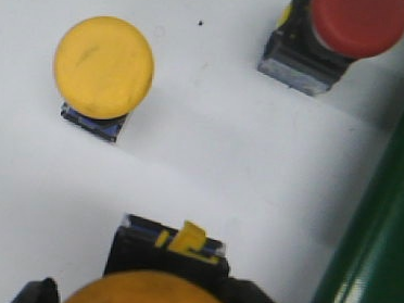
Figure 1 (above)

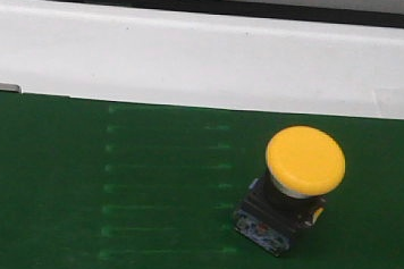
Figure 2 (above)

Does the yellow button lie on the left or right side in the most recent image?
right

